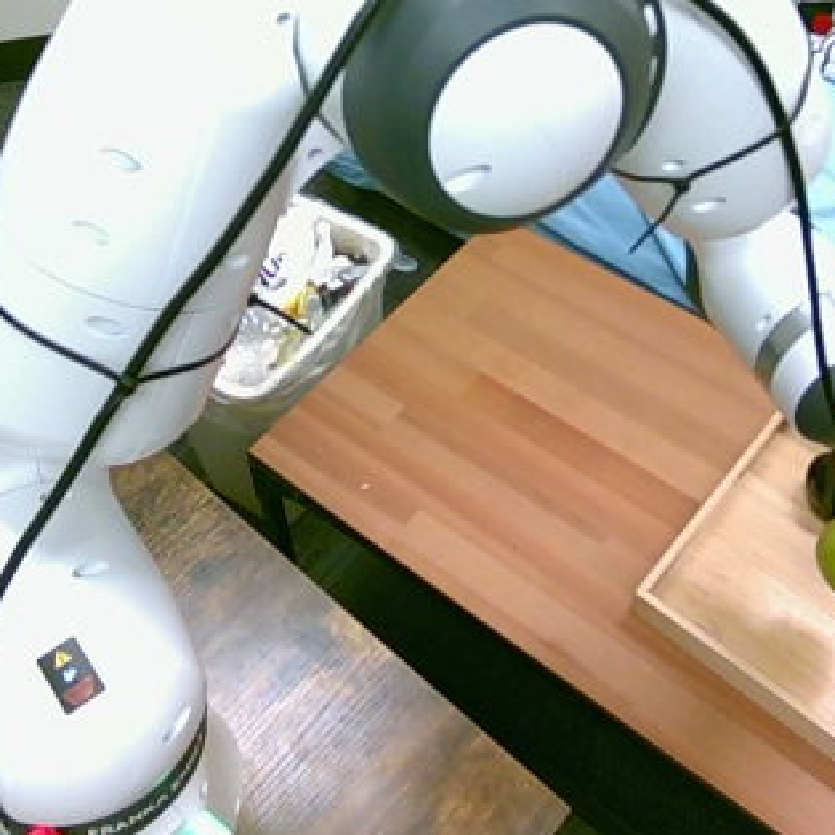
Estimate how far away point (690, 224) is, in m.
0.50
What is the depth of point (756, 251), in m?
0.69
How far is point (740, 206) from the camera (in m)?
0.49
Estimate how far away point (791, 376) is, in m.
0.65
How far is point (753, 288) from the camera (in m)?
0.68
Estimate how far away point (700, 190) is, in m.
0.48
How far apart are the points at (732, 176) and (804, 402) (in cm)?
22.6
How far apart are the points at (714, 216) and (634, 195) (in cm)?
3.9
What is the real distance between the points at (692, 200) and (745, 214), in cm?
2.7
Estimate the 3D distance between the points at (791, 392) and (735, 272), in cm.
9.1
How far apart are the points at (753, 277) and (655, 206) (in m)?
0.21
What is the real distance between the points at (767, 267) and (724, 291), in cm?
3.2
